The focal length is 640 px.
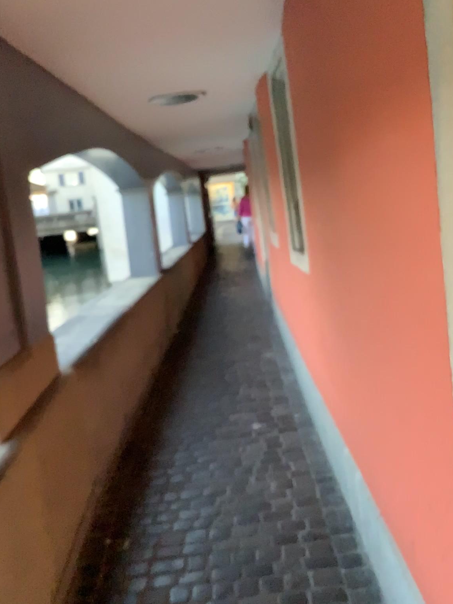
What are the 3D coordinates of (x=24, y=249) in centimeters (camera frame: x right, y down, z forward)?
(-82, -22, 257)

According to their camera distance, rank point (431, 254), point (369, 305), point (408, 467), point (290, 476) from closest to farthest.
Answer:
point (431, 254), point (408, 467), point (369, 305), point (290, 476)

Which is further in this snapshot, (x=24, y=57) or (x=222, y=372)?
(x=222, y=372)

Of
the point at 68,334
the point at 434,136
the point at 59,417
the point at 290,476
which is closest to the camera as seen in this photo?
the point at 434,136

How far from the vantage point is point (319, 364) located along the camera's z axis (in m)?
3.04

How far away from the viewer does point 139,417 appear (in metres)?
4.14

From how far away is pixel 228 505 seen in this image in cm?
281

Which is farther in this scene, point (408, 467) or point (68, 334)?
point (68, 334)

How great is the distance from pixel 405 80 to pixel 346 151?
583mm

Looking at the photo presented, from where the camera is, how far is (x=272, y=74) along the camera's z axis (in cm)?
360

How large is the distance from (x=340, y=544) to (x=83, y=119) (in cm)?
264

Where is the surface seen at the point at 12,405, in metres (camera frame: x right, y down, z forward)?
(-0.74, 0.36, 2.19)

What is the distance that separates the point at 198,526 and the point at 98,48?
6.83 ft

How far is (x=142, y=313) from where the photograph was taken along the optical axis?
4942 millimetres

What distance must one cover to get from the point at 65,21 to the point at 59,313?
1.88 meters

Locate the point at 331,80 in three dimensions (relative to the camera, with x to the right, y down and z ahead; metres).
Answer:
(0.30, -0.64, 1.83)

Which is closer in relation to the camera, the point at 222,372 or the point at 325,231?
the point at 325,231

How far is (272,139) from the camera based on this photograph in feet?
13.1

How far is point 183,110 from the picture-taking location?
4576 mm

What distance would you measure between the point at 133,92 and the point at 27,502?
259 cm

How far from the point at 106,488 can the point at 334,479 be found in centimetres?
110

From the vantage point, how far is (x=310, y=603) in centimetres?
211

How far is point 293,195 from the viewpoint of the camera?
368cm
